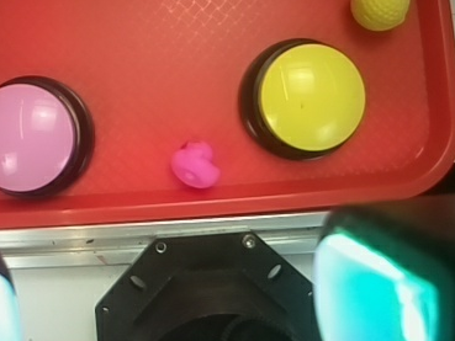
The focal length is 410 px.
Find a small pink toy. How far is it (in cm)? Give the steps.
Position in the image: (195, 165)
Endpoints: (186, 143), (201, 189)
Span in the image = √((201 − 186)² + (189 − 143)²) = 48 px
True span ≈ 3.2 cm
Distance = focal length × true span ÷ span in the image = 410 × 3.2 ÷ 48 = 27.3 cm
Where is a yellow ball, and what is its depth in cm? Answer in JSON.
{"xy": [380, 0], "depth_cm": 26.4}
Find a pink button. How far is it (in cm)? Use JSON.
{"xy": [22, 138], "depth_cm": 25.3}
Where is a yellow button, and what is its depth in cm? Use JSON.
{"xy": [303, 99], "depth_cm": 26.0}
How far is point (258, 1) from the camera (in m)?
0.29
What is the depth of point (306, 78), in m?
0.26
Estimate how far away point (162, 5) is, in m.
0.29
